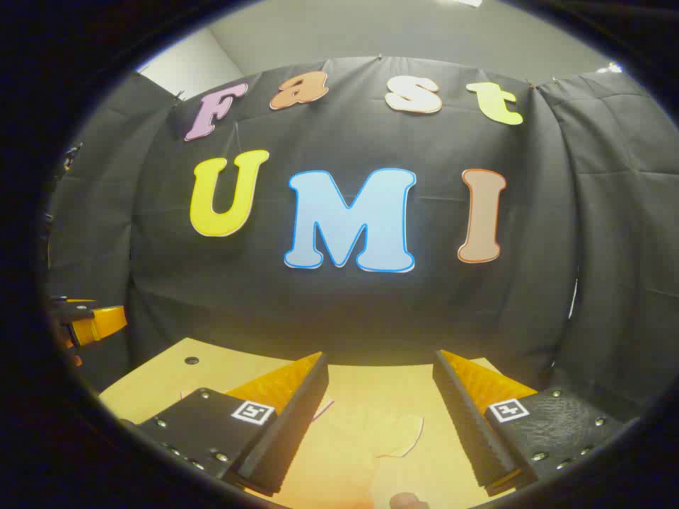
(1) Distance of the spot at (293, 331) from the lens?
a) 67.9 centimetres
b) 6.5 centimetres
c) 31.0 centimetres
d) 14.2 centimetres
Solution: a)
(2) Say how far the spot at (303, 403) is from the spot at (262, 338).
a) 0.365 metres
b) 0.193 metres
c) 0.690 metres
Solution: c)
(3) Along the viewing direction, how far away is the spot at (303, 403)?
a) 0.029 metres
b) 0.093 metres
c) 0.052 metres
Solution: b)
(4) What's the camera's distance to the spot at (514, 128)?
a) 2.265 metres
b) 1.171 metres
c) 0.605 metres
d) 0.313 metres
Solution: c)
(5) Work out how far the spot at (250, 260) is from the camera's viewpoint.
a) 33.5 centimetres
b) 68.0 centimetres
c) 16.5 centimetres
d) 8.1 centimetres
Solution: b)
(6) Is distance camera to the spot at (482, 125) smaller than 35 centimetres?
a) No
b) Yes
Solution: a)
